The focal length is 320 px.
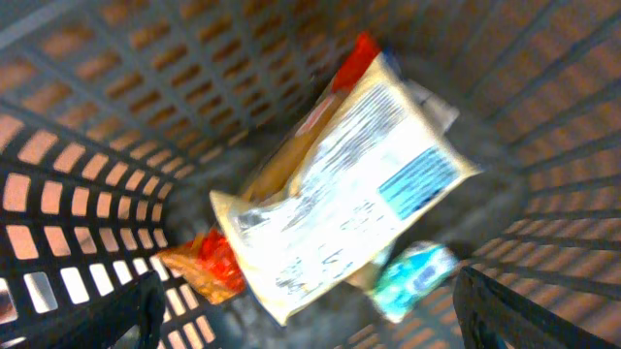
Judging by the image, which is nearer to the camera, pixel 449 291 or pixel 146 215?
pixel 449 291

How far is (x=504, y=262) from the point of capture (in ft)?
0.814

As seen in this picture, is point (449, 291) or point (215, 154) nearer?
point (449, 291)

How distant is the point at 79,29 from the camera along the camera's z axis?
168 millimetres

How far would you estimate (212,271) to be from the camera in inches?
11.10

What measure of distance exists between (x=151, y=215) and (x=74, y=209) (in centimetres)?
9.1

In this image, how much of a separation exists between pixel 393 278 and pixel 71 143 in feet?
0.899

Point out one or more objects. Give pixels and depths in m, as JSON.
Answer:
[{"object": "blue panel", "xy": [417, 184], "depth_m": 0.242}, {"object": "small teal packet", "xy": [412, 276], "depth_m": 0.269}, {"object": "basket", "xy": [88, 145], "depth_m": 0.235}, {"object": "pale packet", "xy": [340, 195], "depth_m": 0.249}, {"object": "orange-red packet", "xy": [209, 267], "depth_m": 0.279}]

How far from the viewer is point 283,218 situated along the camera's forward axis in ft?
0.818

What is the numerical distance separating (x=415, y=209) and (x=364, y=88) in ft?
0.338

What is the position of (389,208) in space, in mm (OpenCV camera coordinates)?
(61, 26, 246)

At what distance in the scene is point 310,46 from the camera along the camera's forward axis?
283mm

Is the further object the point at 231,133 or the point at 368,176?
the point at 231,133

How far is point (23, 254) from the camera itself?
0.192 metres

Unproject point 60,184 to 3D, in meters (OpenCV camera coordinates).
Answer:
(-0.185, 0.007, 0.230)

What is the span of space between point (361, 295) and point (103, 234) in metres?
0.242

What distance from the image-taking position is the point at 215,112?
0.948 ft

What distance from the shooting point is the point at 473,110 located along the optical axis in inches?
13.38
